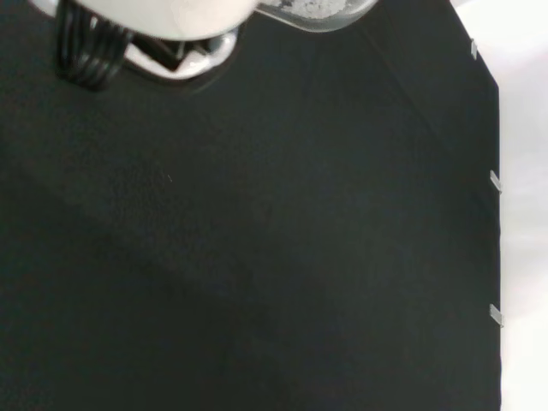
Point (383, 390) or point (124, 342), which one's closer? Tell me briefly.

Point (124, 342) is the nearer one.

How much more distant from the viewpoint is point (360, 388) than point (239, 200)? Tell me briefly.

Just about 0.07 m.

I'd like the distance from the camera to point (440, 302). Tell me briefly.

Close to 0.66 m.

